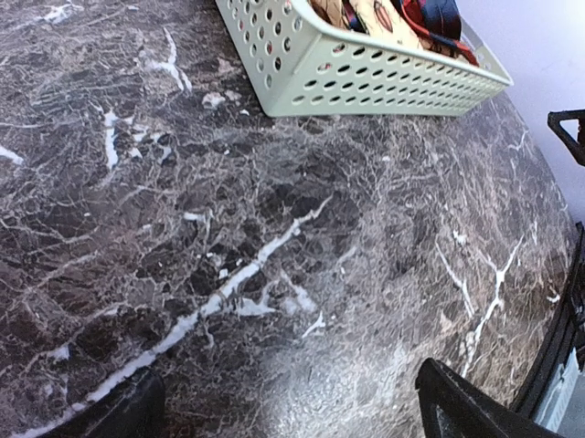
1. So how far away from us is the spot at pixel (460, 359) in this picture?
19.4 centimeters
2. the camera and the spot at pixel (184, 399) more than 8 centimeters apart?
yes
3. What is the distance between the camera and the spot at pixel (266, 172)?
18.5 centimeters
